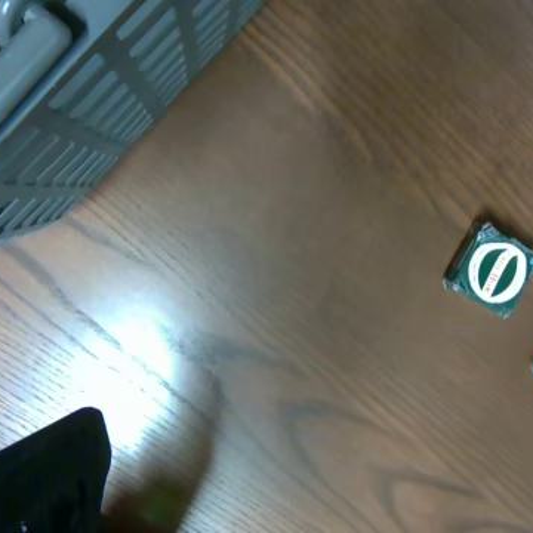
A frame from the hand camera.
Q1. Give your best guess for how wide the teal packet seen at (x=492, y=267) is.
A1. 6 centimeters

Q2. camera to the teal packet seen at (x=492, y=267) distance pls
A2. 41 centimeters

